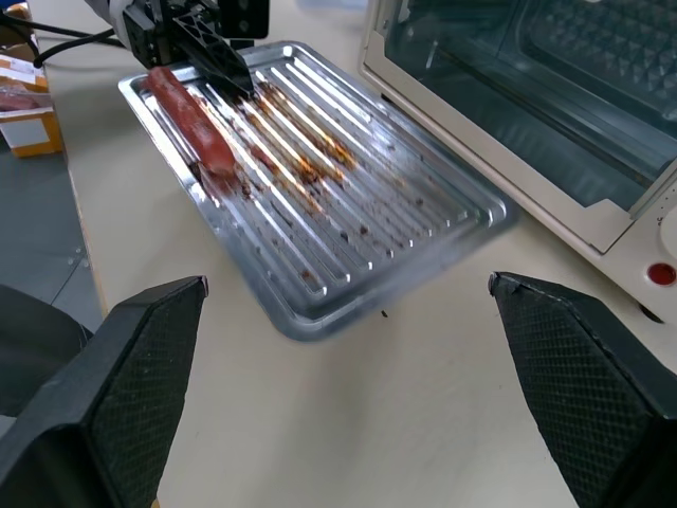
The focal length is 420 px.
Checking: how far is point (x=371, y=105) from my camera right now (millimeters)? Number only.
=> 293
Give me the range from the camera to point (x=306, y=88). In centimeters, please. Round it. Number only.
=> 30
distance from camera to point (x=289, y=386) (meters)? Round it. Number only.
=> 0.22
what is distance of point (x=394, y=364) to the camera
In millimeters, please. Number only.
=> 233
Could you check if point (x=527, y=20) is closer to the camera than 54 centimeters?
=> yes
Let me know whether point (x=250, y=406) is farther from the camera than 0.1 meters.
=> yes
